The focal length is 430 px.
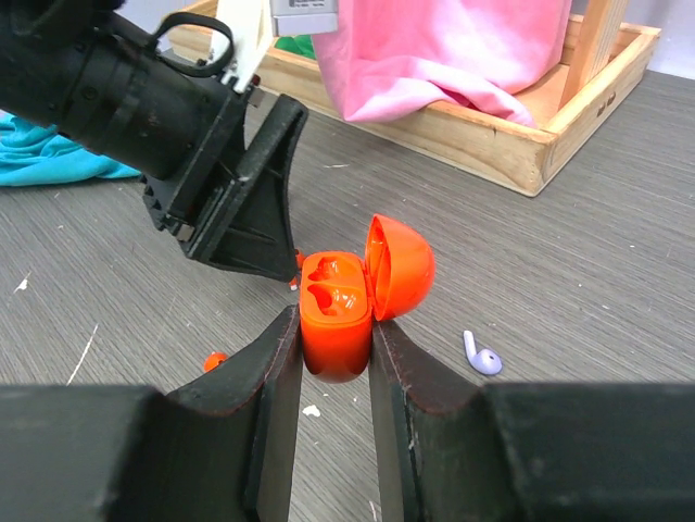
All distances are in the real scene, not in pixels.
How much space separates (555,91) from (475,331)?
308 mm

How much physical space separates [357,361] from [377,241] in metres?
0.036

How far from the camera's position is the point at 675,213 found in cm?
32.6

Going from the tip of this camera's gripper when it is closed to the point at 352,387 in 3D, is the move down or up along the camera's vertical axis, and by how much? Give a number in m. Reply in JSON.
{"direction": "down", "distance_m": 0.058}

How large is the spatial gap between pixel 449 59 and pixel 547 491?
447 mm

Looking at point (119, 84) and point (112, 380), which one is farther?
point (112, 380)

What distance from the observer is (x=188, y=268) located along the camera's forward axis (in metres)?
0.348

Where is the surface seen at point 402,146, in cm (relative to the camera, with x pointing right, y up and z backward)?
(6.0, 11.8, -42.1)

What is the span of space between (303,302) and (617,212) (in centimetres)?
31.7

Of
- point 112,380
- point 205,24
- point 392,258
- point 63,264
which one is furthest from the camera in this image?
point 63,264

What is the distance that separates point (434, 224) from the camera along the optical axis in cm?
34.8

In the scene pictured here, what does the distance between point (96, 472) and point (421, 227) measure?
1.081 feet

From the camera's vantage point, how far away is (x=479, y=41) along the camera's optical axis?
414 mm

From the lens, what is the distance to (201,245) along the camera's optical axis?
225mm

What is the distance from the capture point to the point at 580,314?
11.02 inches

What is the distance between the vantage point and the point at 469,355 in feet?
0.870

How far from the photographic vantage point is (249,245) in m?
0.257

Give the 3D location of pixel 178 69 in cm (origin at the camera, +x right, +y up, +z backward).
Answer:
(-8.4, 10.1, -21.8)

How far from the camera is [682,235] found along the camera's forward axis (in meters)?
0.313

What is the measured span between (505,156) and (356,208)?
129mm

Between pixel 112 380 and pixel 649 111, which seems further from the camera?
pixel 649 111

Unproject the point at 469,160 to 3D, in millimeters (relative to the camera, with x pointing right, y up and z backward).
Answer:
(112, 93, -374)

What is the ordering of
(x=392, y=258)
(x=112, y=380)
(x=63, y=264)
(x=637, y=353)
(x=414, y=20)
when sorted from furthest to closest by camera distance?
(x=414, y=20), (x=63, y=264), (x=112, y=380), (x=637, y=353), (x=392, y=258)

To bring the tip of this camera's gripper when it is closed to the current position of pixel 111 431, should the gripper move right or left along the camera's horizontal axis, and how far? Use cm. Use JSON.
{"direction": "left", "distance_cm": 1.6}

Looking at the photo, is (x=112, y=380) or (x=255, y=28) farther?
(x=112, y=380)

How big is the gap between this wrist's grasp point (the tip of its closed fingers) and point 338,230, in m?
0.213

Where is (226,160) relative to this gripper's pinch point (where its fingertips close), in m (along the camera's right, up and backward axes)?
(-0.059, 0.074, -0.077)
